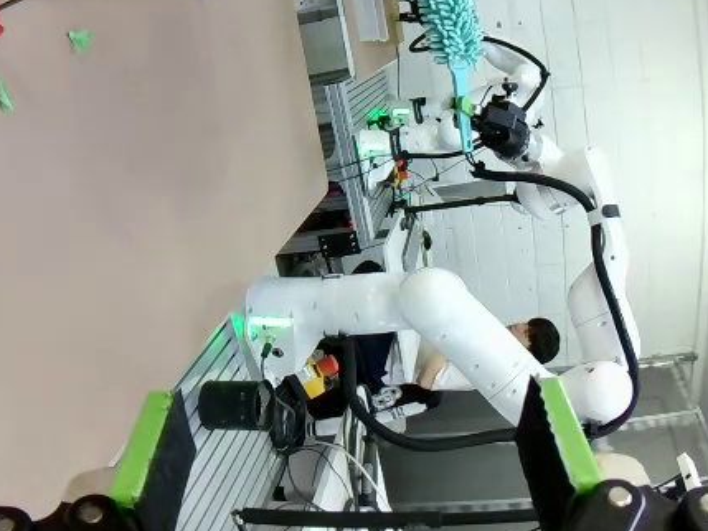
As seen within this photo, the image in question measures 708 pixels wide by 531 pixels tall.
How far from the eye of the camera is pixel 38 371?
40.0 cm

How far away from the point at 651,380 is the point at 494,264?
4.427ft

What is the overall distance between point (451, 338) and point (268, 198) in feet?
1.249

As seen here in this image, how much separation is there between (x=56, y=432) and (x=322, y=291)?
66.6 centimetres

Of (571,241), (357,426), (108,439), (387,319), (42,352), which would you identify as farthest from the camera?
(571,241)

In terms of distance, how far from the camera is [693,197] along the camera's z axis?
3.174 metres

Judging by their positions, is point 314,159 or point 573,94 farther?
point 573,94

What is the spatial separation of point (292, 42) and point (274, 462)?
0.805 meters

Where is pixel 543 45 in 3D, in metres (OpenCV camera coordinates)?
(1.065, -1.212, 3.059)

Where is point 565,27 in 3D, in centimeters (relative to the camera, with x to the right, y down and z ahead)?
(118.0, -130.3, 298.8)

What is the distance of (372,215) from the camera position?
7.120 ft

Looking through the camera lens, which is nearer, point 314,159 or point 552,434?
point 552,434

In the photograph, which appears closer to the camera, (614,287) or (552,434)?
(552,434)

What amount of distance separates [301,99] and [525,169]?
0.443 m

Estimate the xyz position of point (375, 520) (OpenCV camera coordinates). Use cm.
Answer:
(2.9, 32.4, 71.3)

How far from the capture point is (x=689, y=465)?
634mm

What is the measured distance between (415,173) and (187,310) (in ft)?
6.878

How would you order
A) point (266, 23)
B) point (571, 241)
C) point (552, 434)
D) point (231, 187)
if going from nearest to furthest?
point (552, 434)
point (231, 187)
point (266, 23)
point (571, 241)

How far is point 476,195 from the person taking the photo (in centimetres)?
267.2

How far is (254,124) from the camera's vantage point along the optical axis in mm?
840

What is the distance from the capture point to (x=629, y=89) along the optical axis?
303.3 cm

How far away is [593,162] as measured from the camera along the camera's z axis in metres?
1.009

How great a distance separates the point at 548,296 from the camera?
144.49 inches
